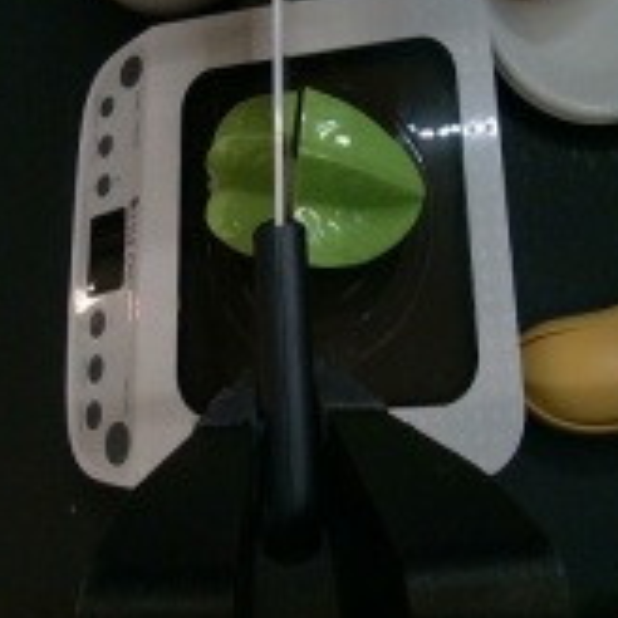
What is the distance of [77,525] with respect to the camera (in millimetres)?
252

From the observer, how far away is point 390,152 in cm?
22.7

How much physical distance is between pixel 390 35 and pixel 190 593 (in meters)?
0.22

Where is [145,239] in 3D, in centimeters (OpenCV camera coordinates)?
(-6.9, -2.2, 24.6)

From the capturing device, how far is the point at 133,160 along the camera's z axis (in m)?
0.26

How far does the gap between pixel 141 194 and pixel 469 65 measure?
14.2 cm

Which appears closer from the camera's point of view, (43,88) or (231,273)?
(231,273)

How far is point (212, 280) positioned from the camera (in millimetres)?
249

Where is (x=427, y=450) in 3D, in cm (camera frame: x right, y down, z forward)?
(2.0, 1.8, 10.0)

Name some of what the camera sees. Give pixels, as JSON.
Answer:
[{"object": "black-handled knife", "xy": [273, 310]}, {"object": "starfruit", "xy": [307, 175]}]

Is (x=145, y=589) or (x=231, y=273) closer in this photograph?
(x=145, y=589)

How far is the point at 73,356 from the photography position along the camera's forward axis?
247mm

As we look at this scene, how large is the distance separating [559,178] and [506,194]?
0.072ft

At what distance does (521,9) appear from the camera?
267 millimetres

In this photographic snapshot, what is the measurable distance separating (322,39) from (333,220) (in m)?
0.07

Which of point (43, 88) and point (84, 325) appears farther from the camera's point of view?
point (43, 88)

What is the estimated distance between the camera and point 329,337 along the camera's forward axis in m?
0.24

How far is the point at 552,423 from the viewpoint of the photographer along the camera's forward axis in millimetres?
229
